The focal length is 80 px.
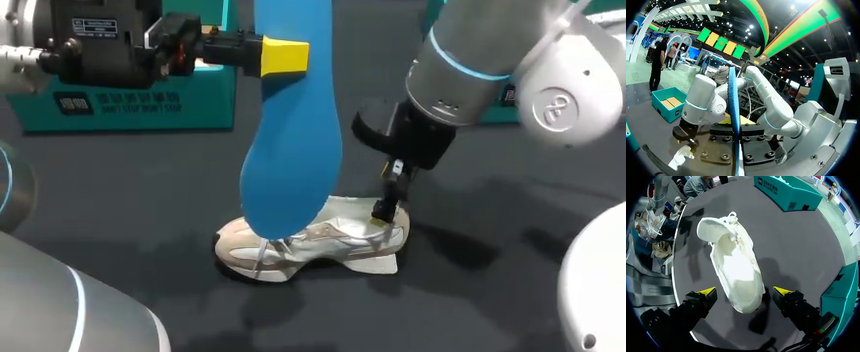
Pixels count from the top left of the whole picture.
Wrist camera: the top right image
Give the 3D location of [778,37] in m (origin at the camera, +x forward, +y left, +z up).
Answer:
(3.656, -2.181, 3.021)

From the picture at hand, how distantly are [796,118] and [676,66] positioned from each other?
6.13 metres

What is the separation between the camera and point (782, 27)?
3.14 metres

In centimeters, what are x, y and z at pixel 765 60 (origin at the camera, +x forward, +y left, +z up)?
(612.0, -185.8, 232.2)

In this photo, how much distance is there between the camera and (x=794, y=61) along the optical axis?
5.38 meters

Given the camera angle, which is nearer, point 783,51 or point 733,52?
point 783,51

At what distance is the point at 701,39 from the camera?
5217 mm

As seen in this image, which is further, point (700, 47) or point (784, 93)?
point (700, 47)

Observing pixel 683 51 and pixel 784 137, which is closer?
pixel 784 137

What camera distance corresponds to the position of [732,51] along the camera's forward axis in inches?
242.68

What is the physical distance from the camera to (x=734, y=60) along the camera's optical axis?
635.5 cm

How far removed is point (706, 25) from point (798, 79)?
9.87 meters

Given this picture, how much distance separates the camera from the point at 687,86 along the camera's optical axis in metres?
2.97

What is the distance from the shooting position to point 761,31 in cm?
371.6

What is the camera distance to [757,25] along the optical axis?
3.45 metres

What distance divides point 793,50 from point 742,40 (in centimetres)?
431.8

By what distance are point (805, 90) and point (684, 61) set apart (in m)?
9.97
